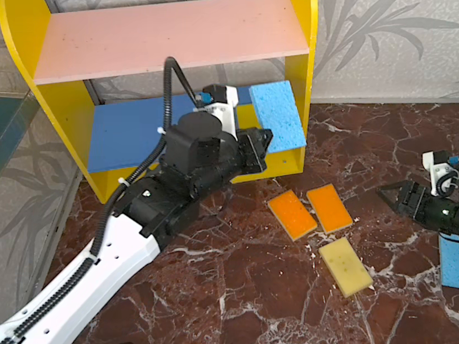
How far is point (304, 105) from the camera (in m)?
0.881
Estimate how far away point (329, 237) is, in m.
0.962
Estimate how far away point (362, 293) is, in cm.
87.5
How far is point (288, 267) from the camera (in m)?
0.912
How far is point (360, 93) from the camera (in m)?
1.264
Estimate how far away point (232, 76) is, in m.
1.212
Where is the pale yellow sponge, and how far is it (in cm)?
(340, 262), 90.2 cm
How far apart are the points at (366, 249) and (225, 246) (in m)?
0.323
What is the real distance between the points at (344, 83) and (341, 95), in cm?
5.5
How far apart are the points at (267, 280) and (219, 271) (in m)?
0.108
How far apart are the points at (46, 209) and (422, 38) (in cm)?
107.8
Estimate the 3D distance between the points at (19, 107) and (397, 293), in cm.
82.4
